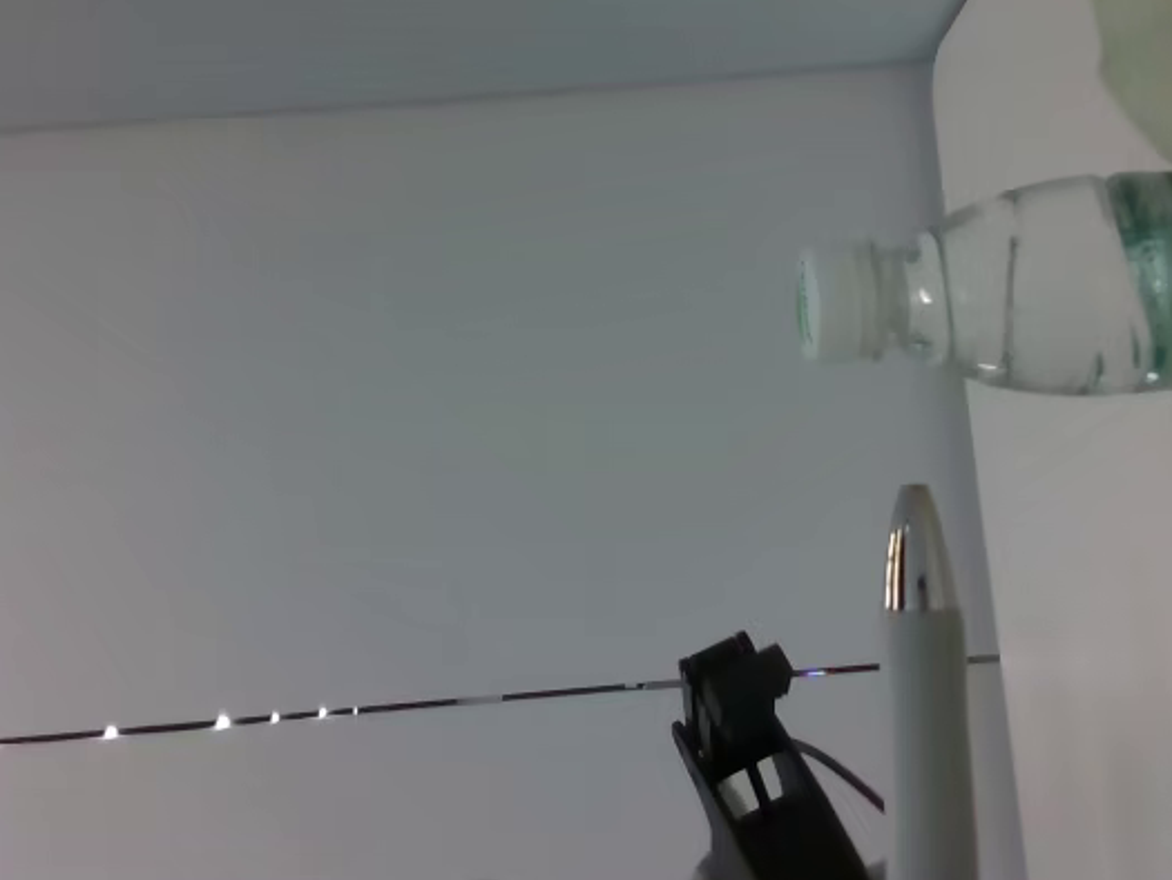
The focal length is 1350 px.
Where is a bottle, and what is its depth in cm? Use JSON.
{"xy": [1117, 284], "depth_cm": 34.7}
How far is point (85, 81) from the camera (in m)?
0.805
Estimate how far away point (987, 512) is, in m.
0.814
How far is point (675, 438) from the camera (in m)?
0.846
